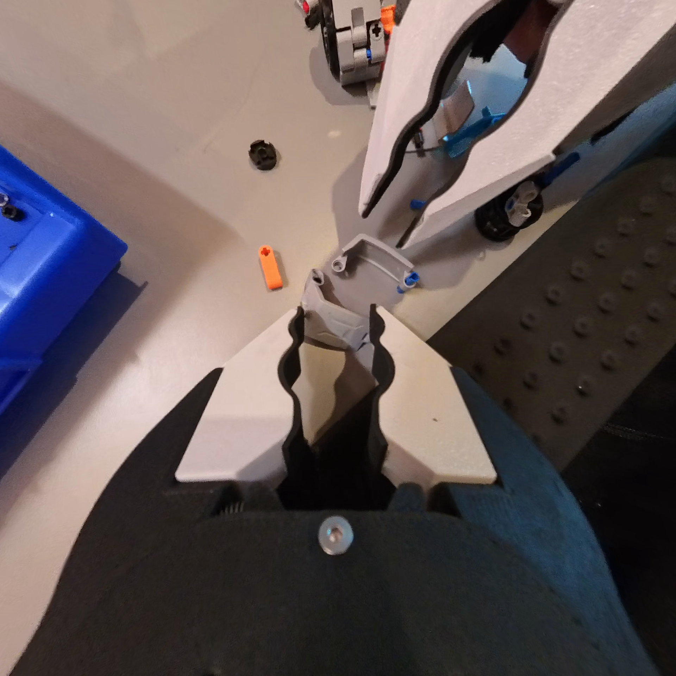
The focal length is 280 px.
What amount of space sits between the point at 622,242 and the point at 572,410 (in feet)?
0.344

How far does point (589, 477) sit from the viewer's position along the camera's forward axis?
16.7cm

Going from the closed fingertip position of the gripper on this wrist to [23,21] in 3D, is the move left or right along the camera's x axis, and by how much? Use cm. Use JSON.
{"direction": "left", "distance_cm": 18.2}

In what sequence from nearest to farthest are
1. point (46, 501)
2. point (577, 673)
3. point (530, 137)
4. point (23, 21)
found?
point (577, 673) → point (530, 137) → point (46, 501) → point (23, 21)

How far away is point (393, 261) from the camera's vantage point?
15.5 centimetres

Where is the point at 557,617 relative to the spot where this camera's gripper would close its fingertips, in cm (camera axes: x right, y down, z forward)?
(3.1, 5.5, -11.1)

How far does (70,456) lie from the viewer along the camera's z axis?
144 millimetres

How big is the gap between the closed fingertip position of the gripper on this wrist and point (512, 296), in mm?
99

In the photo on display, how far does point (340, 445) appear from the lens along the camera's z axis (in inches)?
5.80

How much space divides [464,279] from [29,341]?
216 millimetres

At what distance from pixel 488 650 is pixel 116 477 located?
0.242 ft

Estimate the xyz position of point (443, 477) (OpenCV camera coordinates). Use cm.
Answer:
(2.3, 3.1, 6.2)

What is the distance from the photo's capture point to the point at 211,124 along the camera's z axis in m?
0.170

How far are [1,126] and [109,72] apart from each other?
0.066 m

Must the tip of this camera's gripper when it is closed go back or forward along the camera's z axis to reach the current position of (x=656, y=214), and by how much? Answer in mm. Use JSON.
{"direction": "forward", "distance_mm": 20}

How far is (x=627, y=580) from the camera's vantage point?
137 mm

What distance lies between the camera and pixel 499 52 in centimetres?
19.6

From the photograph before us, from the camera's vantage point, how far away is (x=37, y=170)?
156 mm

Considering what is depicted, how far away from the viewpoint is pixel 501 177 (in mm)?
104

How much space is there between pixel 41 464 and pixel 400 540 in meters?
0.187

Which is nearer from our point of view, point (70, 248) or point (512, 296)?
point (70, 248)

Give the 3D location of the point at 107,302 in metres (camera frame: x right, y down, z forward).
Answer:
(-0.125, -0.019, 0.153)

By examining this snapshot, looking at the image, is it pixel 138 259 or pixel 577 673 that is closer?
pixel 577 673

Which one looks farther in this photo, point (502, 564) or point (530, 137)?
point (530, 137)

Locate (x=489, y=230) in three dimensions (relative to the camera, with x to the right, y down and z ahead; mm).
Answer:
(93, -66, 174)

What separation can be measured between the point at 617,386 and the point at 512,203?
0.386 ft

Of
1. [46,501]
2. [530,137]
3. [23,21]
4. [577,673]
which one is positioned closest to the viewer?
[577,673]
